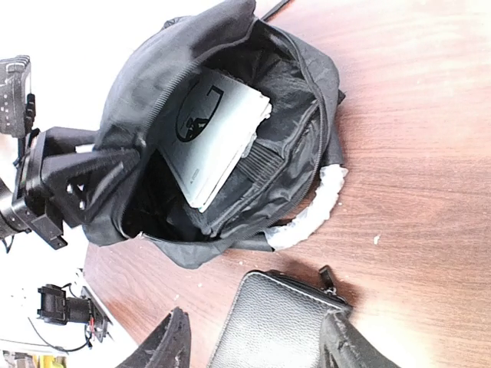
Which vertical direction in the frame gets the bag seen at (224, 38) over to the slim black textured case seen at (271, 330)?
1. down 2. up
1
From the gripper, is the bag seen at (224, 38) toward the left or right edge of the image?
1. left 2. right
1
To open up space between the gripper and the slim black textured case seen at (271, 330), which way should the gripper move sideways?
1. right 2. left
2
